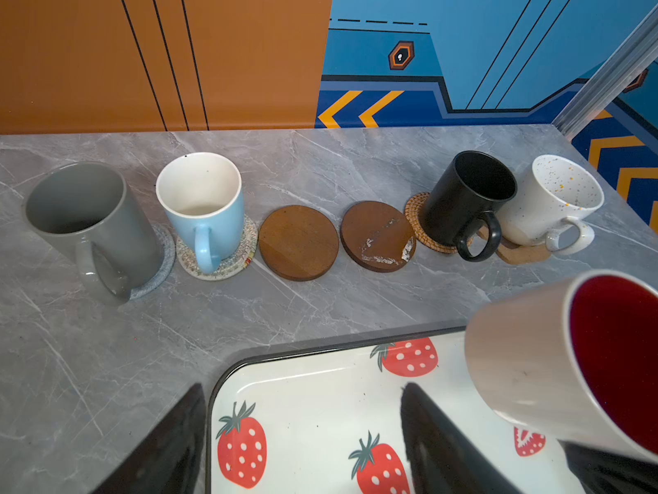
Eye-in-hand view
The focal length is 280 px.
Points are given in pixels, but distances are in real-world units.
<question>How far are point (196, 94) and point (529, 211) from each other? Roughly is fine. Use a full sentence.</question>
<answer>The real-world distance between point (196, 94) and point (529, 211) is approximately 53cm.</answer>
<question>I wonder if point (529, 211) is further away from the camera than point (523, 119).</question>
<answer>No.</answer>
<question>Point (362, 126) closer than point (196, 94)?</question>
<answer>No.</answer>
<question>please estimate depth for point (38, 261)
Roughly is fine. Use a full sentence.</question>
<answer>The estimated depth of point (38, 261) from the camera is 30cm.</answer>
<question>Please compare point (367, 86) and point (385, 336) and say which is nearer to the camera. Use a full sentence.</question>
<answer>In this photo, of point (367, 86) and point (385, 336), the one closer to the camera is point (385, 336).</answer>
